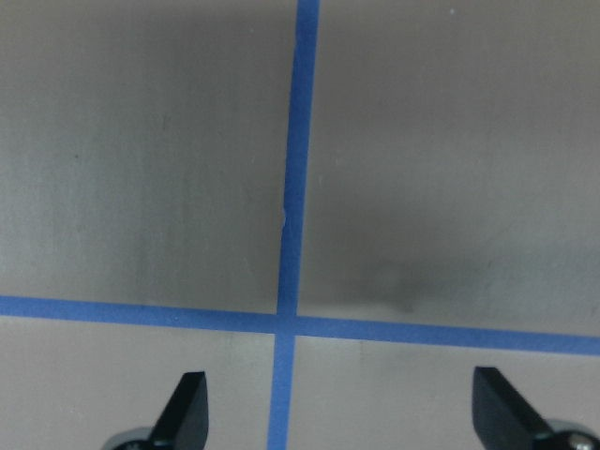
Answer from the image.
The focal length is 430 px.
1. Is distance camera to the surface at (70, 164) smaller than 9 centimeters?
1. Yes 2. No
2.
2. Give an estimate of the distance between the surface at (225, 346) and the surface at (108, 339).
1. 5.7 centimeters 2. 11.4 centimeters
1.
3. Where along the depth axis is the surface at (82, 33), counting from the camera?
1. 19.4 centimeters 2. 30.1 centimeters
1.
4. I'd like the distance from the camera to the surface at (74, 365).
1. 21.1 centimeters 2. 9.7 centimeters
1.
5. Measure how far the surface at (85, 167) and the surface at (74, 365) are from each other.
1. 9.6 centimeters 2. 5.3 centimeters
1.
